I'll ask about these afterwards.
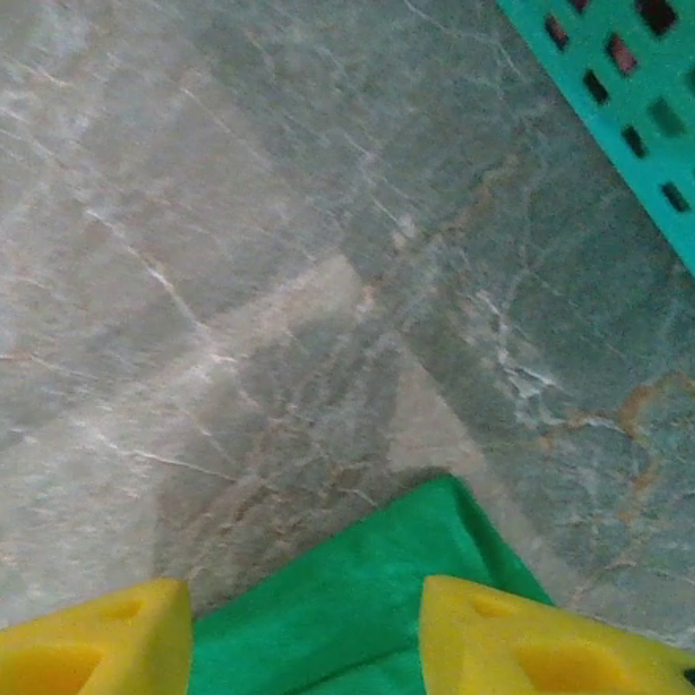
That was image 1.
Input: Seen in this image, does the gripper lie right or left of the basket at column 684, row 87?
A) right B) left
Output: B
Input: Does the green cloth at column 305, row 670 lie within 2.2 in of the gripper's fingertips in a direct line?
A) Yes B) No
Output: A
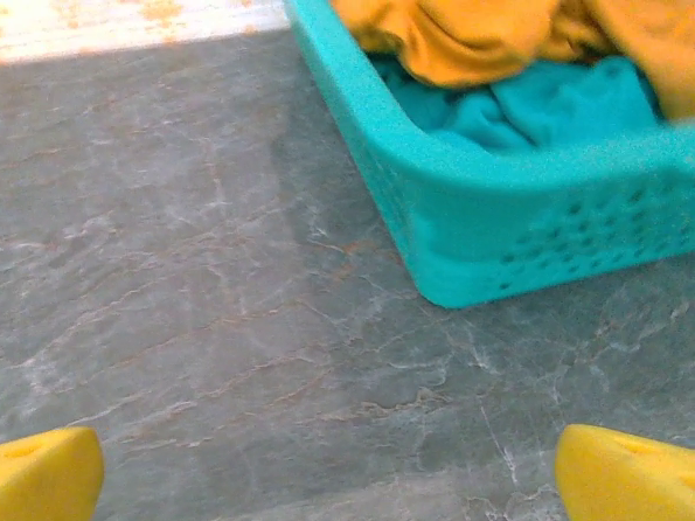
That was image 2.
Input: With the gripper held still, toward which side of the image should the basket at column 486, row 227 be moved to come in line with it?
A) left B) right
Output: A
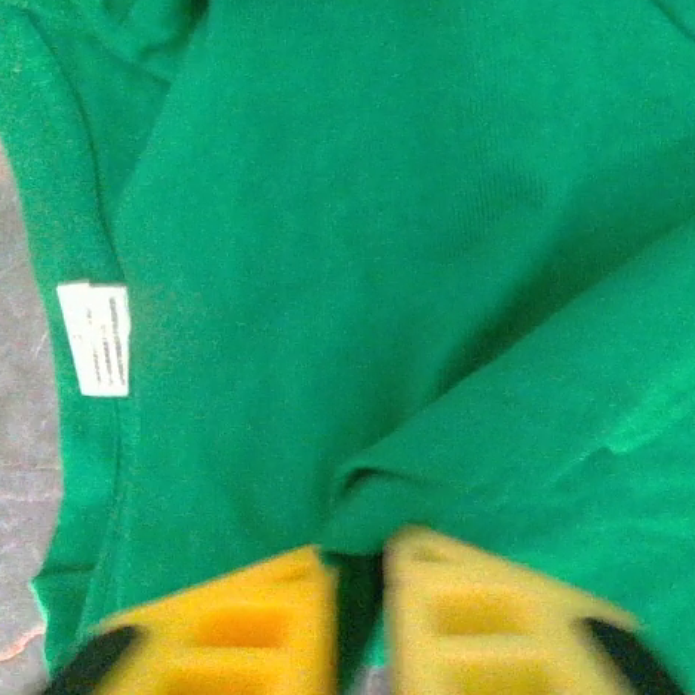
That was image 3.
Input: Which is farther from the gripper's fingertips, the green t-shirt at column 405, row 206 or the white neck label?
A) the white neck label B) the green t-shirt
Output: A
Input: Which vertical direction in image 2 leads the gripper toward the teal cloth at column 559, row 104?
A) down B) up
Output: B
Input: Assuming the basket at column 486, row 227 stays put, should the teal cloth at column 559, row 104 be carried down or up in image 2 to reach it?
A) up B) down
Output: B
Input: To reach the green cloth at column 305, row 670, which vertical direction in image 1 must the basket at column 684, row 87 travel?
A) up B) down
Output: B
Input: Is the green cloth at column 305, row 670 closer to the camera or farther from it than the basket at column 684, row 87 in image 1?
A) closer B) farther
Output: B
